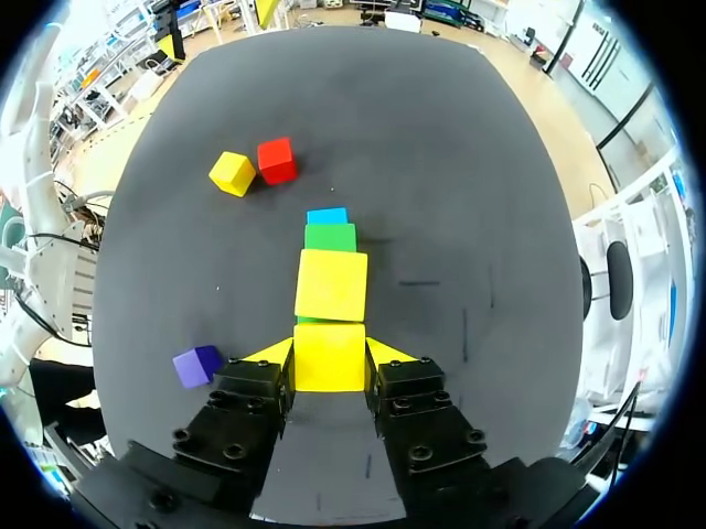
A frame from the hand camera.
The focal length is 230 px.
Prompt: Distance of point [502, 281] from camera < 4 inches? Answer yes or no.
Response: No.

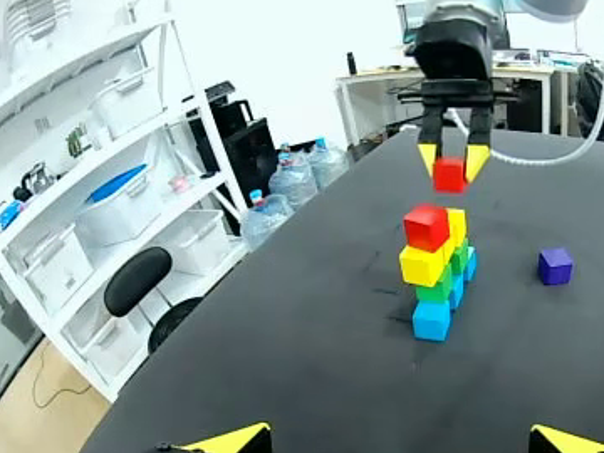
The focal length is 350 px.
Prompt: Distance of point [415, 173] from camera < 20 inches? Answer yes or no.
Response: No.

